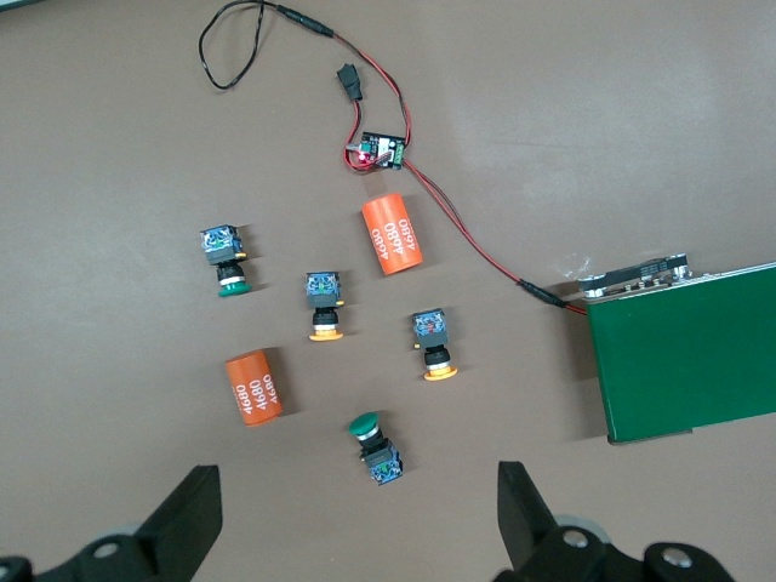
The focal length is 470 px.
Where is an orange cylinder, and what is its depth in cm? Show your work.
Position in the image: (386, 217)
Opposite edges: (380, 198), (404, 269)
Size in the image = sqrt((404 - 380)^2 + (269 - 198)^2) = 75 px
Physical size ≈ 8.0 cm
Depth = focal length * physical size / size in the image = 470 * 8.0 / 75 = 50.1 cm
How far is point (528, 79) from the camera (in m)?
0.520
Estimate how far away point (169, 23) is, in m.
0.533
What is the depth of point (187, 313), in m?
0.569
